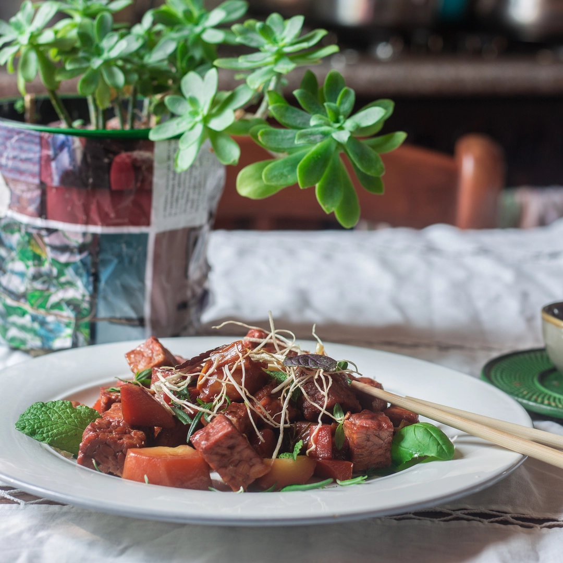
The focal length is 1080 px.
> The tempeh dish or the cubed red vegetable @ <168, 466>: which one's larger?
the tempeh dish
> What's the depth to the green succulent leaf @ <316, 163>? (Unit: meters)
roughly 0.584 metres
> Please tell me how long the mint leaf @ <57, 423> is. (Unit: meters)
roughly 0.041 metres
